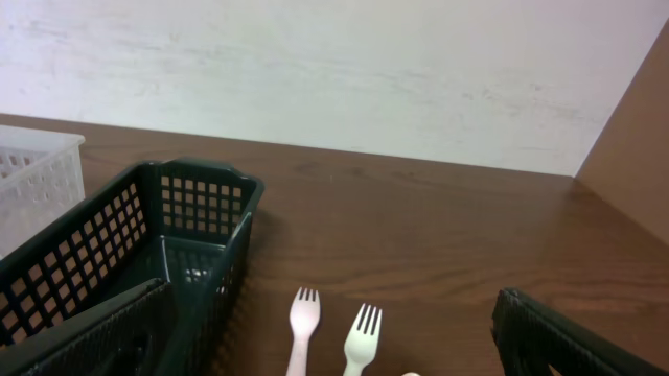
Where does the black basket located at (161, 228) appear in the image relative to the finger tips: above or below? The black basket located at (161, 228) appears above the finger tips in the image.
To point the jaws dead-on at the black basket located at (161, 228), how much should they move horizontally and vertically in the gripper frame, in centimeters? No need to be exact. Shift 18 centimeters to the left and 11 centimeters down.
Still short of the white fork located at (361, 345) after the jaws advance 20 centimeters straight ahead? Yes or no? No.
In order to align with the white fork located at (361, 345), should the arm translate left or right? Right.
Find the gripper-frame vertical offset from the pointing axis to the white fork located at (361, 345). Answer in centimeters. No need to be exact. The TCP, moving up or down in the gripper's own frame to center on the white fork located at (361, 345), needs to go 16 centimeters down.
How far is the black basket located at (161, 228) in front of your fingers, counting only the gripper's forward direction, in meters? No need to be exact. 0.23 meters in the pointing direction.
